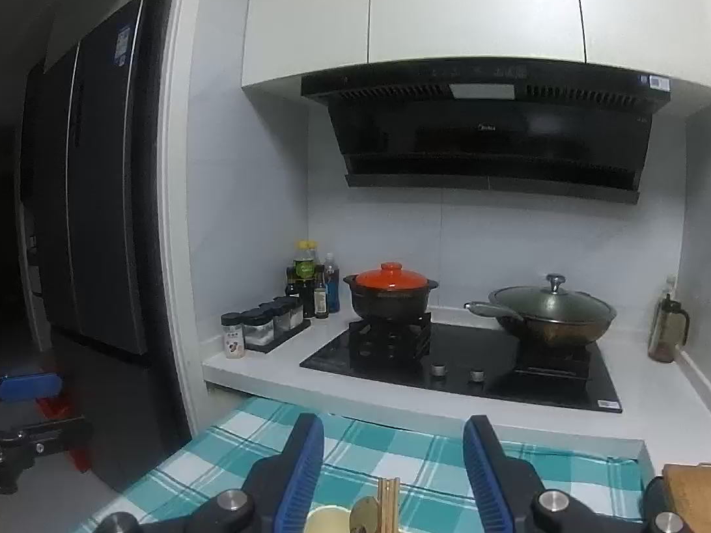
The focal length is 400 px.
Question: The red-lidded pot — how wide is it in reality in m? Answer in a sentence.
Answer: To fit around the red-lidded pot, the fingers should spread 0.205 meters.

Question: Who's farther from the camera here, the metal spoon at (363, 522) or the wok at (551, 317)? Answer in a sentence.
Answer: When the metal spoon at (363, 522) and the wok at (551, 317) are compared by camera distance, the farther is the wok.

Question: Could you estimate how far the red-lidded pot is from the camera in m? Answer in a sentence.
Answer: In camera coordinates, the red-lidded pot has a depth of 0.974 meters.

